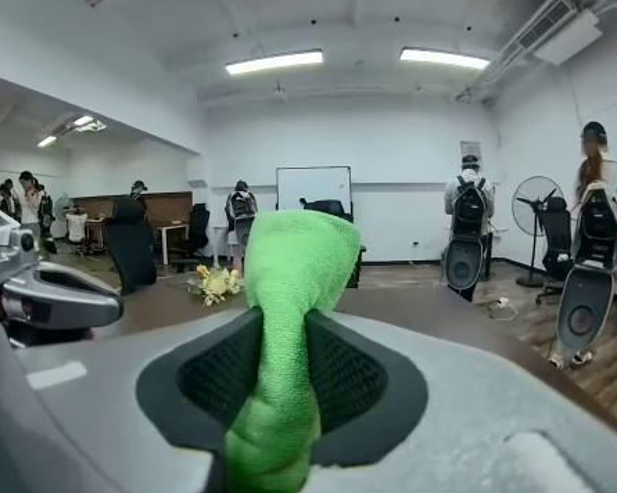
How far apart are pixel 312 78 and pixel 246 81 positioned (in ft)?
3.653

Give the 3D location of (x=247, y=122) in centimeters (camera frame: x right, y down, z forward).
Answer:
(-108.7, -222.4, 324.3)

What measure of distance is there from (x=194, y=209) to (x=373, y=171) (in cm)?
327.9

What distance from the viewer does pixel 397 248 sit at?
3529 mm

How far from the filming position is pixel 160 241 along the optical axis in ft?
11.502

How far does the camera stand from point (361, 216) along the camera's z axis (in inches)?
136.52

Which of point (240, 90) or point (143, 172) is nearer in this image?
point (240, 90)

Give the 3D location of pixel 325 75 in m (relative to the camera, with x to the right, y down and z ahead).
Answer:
(0.328, -2.678, 2.646)

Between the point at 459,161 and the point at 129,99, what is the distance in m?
5.089

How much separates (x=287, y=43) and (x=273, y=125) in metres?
1.421

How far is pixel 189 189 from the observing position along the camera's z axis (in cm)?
357.2

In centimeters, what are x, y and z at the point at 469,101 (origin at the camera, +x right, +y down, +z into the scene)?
(308.5, -249.5, 282.2)

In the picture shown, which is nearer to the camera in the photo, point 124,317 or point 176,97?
point 124,317

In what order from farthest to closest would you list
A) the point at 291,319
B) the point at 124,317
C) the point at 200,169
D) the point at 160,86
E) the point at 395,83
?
1. the point at 200,169
2. the point at 395,83
3. the point at 160,86
4. the point at 124,317
5. the point at 291,319

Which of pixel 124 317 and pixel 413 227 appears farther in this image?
pixel 413 227

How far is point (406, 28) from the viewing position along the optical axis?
1651mm

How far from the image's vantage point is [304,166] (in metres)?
3.340

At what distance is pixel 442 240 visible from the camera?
3.440 metres

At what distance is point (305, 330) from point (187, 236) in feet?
13.896

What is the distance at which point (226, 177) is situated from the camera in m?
3.487

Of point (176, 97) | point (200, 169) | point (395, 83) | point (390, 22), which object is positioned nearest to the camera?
point (390, 22)

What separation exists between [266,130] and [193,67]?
1608mm

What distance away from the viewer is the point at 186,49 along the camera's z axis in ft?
5.834
